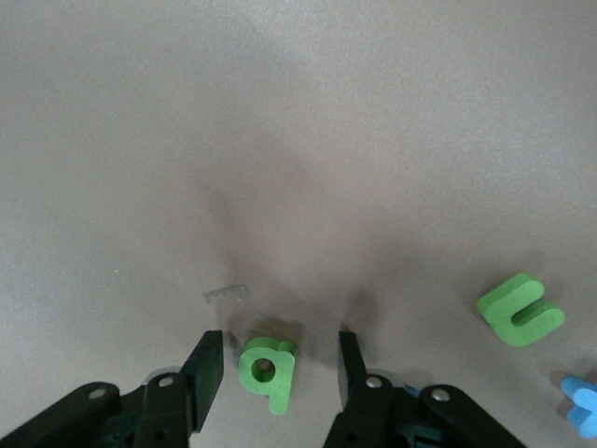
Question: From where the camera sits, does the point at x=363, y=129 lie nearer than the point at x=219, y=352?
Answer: Yes.

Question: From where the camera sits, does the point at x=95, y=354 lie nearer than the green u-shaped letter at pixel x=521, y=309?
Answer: No.

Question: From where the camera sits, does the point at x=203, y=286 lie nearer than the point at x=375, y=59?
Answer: No.

